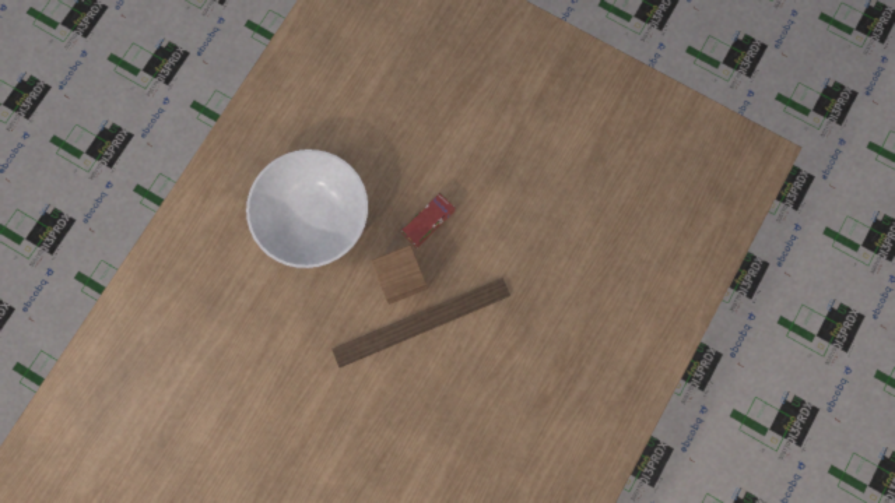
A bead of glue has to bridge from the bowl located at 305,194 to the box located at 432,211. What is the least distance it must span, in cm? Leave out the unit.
4

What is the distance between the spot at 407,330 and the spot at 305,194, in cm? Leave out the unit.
20

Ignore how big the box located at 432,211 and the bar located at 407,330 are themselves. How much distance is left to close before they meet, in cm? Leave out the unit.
7

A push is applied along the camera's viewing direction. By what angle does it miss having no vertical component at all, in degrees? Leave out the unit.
80

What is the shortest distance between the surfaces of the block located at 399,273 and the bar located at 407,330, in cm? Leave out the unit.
2

